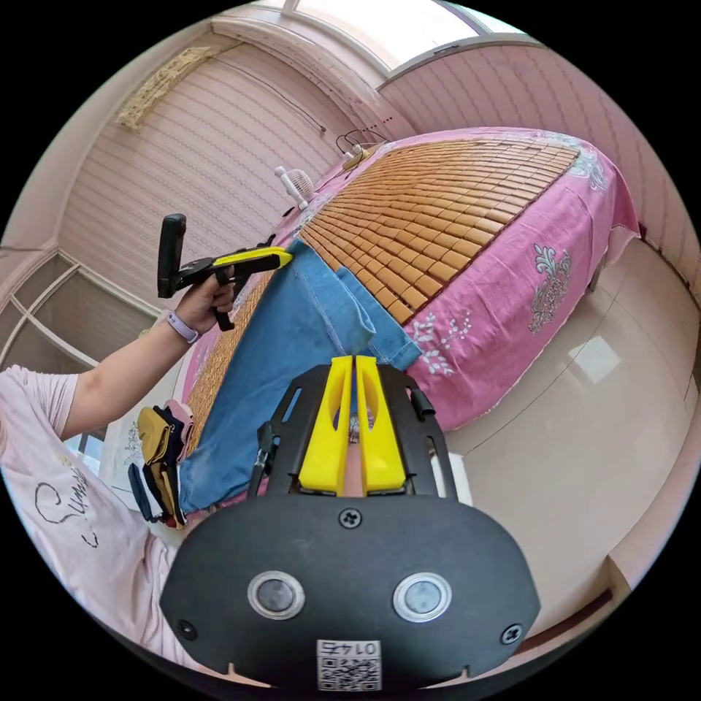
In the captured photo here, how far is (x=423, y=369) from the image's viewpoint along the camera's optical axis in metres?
0.226

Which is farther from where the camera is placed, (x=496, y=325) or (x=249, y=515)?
(x=496, y=325)

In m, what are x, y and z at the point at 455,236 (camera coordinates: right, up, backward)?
(0.140, 0.166, -0.232)

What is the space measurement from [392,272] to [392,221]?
0.147 m

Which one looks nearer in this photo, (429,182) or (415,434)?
(415,434)

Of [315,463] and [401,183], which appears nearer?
[315,463]

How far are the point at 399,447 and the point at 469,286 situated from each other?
8.25 inches

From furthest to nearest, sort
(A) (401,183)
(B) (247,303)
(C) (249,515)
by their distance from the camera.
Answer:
(B) (247,303), (A) (401,183), (C) (249,515)

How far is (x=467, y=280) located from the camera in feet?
0.670

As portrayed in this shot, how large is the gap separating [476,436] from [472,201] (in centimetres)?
61.0

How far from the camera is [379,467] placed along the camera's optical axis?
62mm

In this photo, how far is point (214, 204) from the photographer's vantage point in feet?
3.992

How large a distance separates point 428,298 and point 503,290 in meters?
0.091

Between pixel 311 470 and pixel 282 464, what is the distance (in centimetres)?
1.0

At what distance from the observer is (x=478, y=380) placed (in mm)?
258

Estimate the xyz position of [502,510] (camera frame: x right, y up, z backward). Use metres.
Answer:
(0.436, -0.444, -0.397)

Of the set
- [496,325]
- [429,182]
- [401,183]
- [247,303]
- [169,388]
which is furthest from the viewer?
[169,388]

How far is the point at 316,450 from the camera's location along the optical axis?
0.068 metres

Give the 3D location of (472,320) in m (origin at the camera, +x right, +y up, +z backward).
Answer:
(0.135, 0.042, -0.205)

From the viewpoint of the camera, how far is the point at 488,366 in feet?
0.798

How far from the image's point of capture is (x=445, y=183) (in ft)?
0.966

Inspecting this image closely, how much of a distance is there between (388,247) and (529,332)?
266 mm

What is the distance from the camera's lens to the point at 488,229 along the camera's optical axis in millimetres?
196
